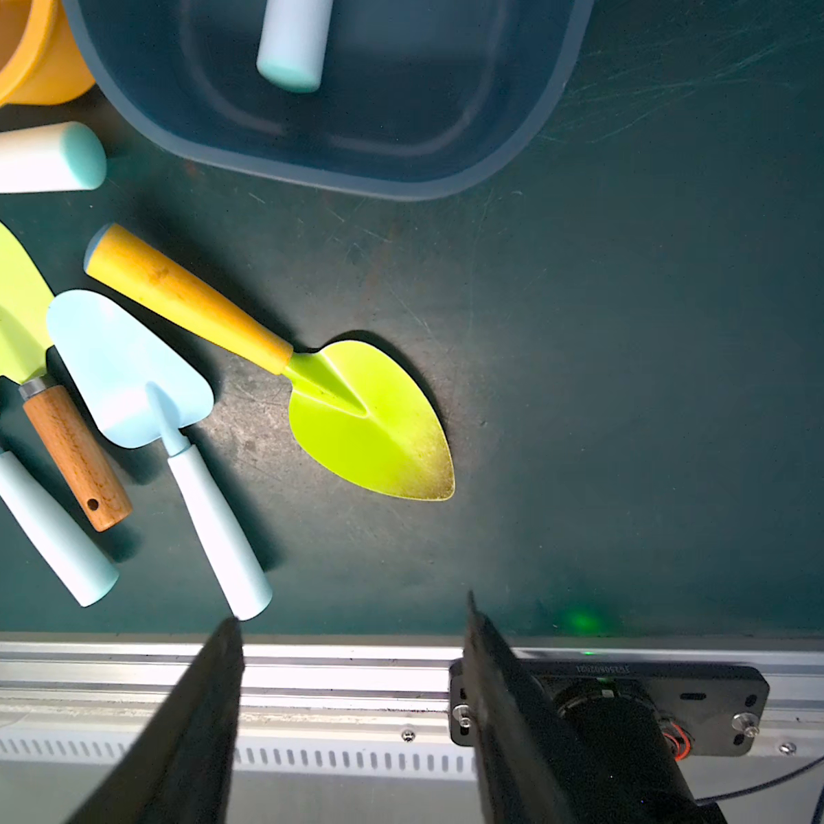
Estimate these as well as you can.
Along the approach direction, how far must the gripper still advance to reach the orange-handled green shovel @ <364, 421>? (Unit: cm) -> 16.2 centimetres.
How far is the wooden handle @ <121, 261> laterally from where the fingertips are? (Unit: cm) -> Left: 10.5 centimetres.
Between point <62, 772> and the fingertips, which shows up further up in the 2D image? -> The fingertips.
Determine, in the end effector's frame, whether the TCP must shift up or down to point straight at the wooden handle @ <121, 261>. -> Up.
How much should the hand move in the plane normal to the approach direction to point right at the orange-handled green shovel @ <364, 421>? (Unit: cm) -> Right: 0.5 centimetres; down: 4.3 centimetres.
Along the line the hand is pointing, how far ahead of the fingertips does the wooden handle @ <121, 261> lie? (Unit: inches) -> 5.7 inches.
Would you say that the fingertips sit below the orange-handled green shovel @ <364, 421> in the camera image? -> Yes.
